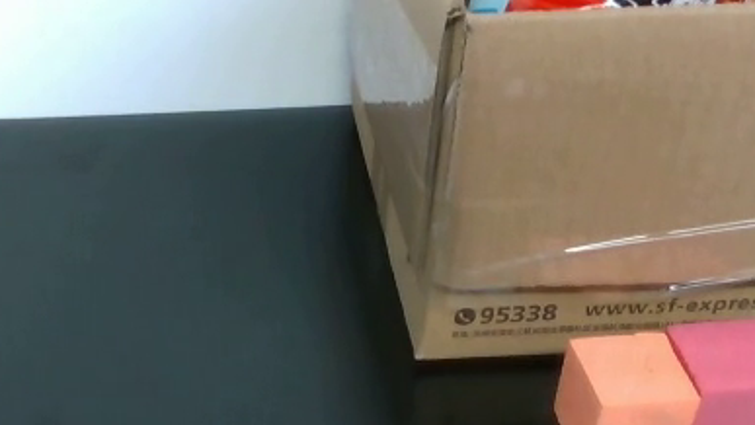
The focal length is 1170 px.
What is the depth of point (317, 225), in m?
0.556
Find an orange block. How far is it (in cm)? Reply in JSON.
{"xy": [625, 404], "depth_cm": 41.2}
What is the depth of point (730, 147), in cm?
41.1
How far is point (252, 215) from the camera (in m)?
0.563
